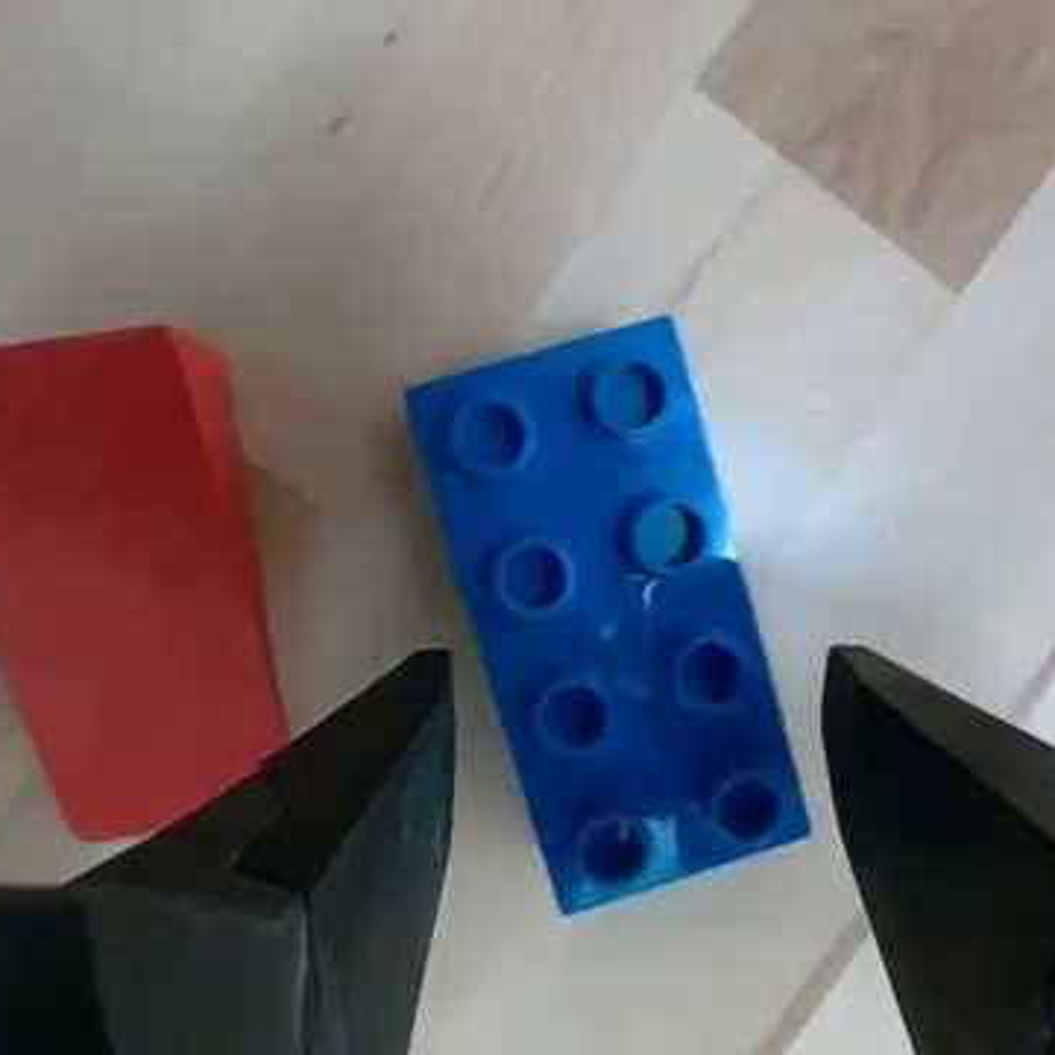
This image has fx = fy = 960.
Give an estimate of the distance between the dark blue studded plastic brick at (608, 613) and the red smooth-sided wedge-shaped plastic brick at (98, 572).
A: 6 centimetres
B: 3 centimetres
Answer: A
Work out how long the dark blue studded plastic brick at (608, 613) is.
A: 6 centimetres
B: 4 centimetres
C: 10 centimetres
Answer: A
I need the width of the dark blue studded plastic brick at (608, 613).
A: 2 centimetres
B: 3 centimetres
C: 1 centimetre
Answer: B
